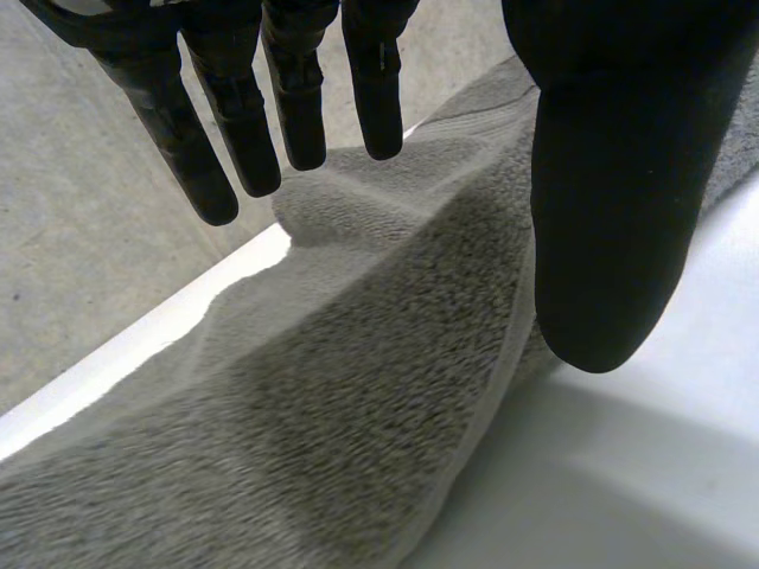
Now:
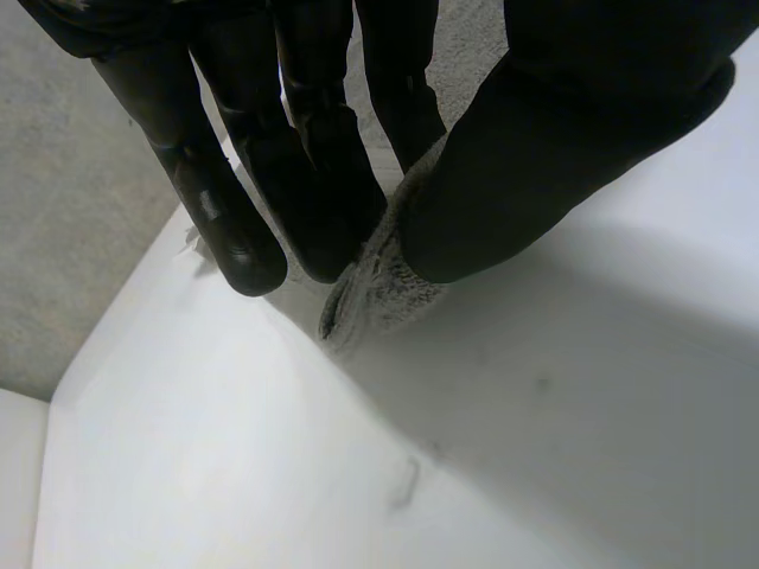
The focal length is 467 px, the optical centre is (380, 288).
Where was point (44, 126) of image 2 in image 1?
out of view
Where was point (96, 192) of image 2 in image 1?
out of view
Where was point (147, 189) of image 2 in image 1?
[5, 367]
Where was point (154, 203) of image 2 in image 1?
[8, 384]
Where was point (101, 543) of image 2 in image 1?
out of view
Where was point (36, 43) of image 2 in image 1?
out of view
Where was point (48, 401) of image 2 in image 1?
out of view
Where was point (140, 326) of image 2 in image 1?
out of view
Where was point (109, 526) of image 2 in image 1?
out of view
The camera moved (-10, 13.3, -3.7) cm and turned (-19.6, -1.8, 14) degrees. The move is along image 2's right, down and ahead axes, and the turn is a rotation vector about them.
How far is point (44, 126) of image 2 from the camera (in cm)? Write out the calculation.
Same point in image 1: out of view, so can't triangulate
Depth by eye ≈ 52.6 cm
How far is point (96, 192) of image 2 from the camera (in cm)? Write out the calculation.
Same point in image 1: out of view, so can't triangulate
Depth by eye ≈ 56.9 cm
